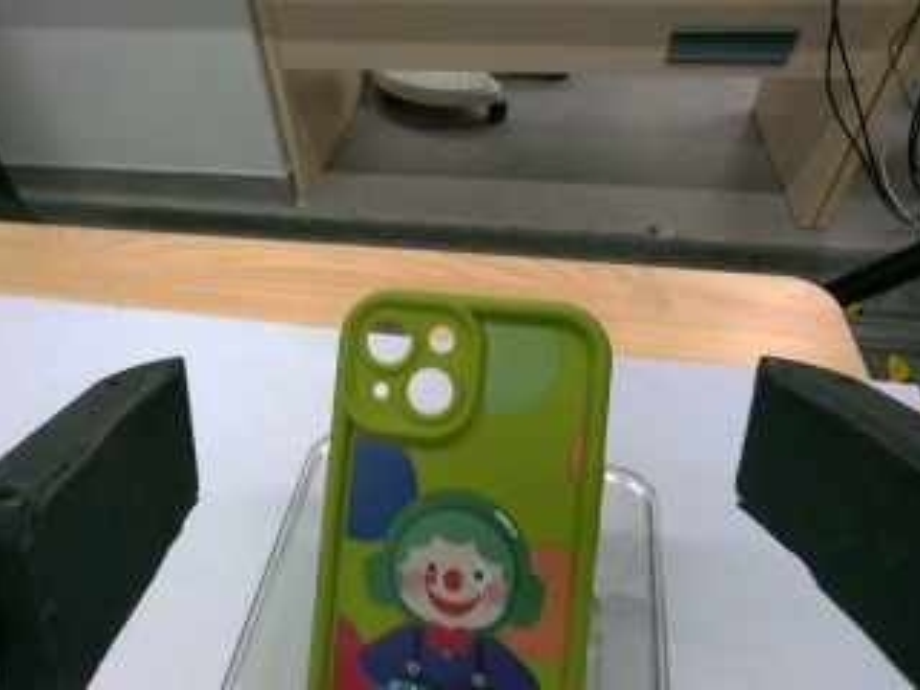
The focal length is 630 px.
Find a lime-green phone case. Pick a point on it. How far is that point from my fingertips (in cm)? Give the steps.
Where the fingertips would meet: at (462, 380), depth ~ 11.2 cm
Lime-green phone case: at (470, 395), depth ~ 17.2 cm
Ahead = object depth - fingertip depth = 17.2 - 11.2 = 6.0 cm
Right of the fingertips ~ 0.7 cm
Down from the fingertips ~ 0.8 cm
Total distance = sqrt(ahead**2 + right**2 + down**2) = sqrt(6.0**2 + 0.7**2 + 0.8**2) = 6.1 cm
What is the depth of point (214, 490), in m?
0.26
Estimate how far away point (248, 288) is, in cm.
39.2
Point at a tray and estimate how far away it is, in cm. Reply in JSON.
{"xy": [628, 651], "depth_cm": 20.8}
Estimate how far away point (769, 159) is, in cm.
158.3
